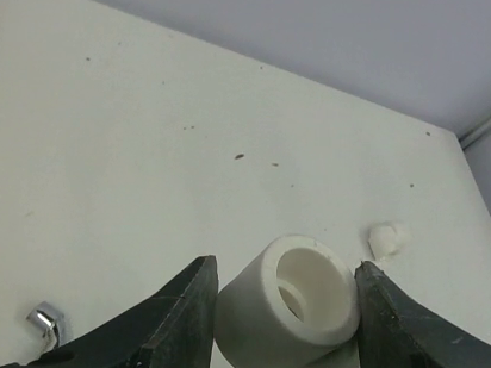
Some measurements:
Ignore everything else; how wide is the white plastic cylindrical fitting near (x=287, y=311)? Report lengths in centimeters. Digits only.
4.4

